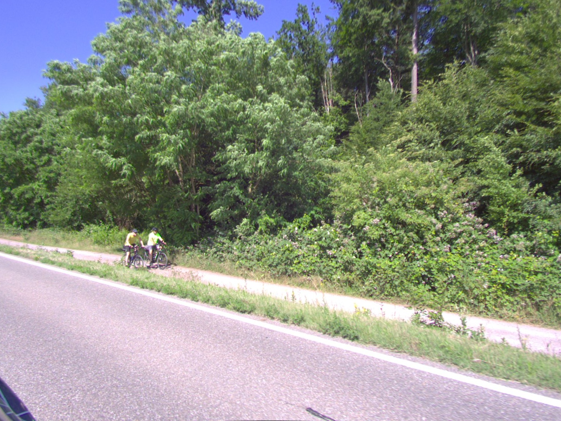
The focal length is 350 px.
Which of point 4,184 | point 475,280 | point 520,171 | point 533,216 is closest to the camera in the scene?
point 475,280

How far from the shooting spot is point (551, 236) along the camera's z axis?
9.91 m

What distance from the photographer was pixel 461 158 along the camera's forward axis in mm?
14056

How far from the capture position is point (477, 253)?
460 inches

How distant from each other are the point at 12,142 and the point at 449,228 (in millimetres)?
42202

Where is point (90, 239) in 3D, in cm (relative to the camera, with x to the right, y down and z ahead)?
(-1525, 223, 2772)

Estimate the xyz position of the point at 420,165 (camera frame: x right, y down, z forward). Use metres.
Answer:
(5.75, -1.77, 14.50)

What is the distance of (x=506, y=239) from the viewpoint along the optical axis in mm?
11481

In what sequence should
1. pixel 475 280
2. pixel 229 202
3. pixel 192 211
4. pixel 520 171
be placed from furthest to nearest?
pixel 192 211, pixel 229 202, pixel 520 171, pixel 475 280

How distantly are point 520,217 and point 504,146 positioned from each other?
9.84 feet

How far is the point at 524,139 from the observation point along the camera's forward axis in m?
12.1

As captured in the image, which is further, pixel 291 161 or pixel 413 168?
pixel 291 161

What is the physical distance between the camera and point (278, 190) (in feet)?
54.2

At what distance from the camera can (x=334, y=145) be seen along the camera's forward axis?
607 inches

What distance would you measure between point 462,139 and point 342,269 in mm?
7010

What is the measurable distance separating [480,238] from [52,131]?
121ft

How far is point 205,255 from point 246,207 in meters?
3.02

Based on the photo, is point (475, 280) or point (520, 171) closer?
point (475, 280)

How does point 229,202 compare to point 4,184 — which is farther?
point 4,184

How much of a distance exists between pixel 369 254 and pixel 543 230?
18.3 feet

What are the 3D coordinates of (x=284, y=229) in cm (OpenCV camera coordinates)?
(18, 85, 1628)

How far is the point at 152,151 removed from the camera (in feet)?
51.9

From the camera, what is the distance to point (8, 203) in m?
34.8
